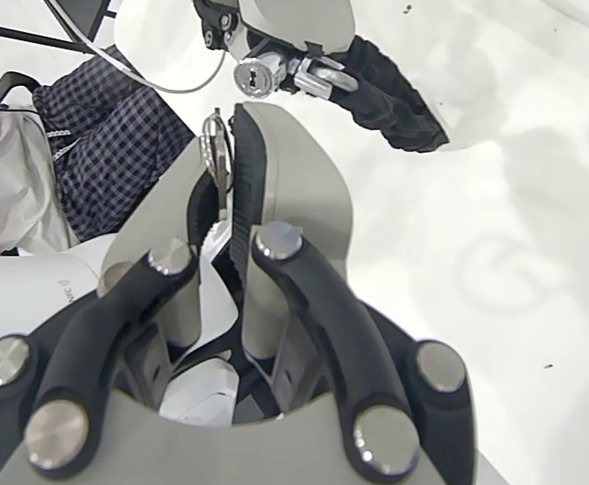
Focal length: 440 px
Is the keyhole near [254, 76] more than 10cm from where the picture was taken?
Yes
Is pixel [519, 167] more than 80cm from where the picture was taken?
No
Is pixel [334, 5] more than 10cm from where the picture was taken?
Yes
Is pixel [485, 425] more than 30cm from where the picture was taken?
Yes
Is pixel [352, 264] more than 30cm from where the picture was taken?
Yes
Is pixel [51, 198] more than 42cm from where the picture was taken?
Yes
